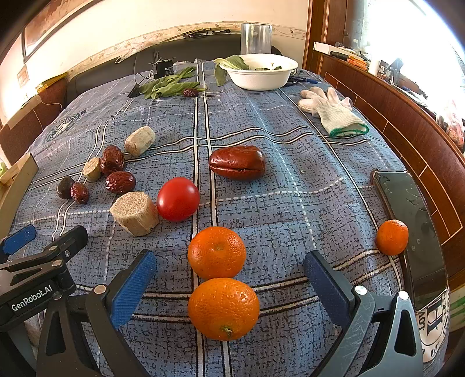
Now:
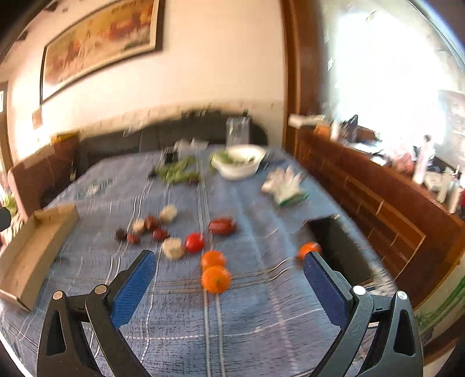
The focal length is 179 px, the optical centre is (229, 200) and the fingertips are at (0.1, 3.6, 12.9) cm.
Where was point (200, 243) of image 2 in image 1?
[190, 201]
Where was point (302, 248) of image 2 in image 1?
[384, 227]
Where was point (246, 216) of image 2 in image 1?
[279, 145]
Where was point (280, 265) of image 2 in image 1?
[356, 262]
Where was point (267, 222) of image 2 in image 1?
[317, 160]
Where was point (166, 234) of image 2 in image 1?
[128, 178]
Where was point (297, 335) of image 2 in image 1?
out of view
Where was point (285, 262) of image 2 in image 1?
[364, 255]
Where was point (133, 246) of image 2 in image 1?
[77, 205]
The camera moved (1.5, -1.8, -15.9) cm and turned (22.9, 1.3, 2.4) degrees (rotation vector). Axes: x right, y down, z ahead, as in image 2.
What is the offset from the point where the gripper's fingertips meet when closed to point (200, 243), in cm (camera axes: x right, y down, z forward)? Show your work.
Match in image 1: (190, 201)
Lens distortion: small
With the camera's turn undone = (190, 201) rotated by (-22.9, -1.3, -2.4) degrees = (184, 279)
Parallax in y = 279 − 243 = 36 px
Pixels from centre = 279 − 200 = 79 px
Depth = (focal length × move down − pixels from centre × move ahead) / parallax = (179 × (-1.8) − 79 × (-15.9)) / 36 = (-322.2 − (-1256.1)) / 36 = 933.9 / 36 = 25.9 cm
Right of the camera ≈ -4.3 cm
Down from the camera ≈ 6.5 cm
From the fingertips = (right, down, depth) − fingertips = (-4.3, 6.5, 25.9) − (0.1, 3.6, 12.9) = (-4.4, 2.9, 13.0) cm
Between the fingers? no
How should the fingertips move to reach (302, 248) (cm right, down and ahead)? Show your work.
Match in image 1: (384, 227)
Lens distortion: too large to triangulate
Depth by eye ≈ 24.6 cm
Right of the camera ≈ 10.9 cm
Down from the camera ≈ 7.3 cm
From the fingertips = (right, down, depth) − fingertips = (10.9, 7.3, 24.6) − (0.1, 3.6, 12.9) = (10.8, 3.7, 11.7) cm
Between the fingers? no
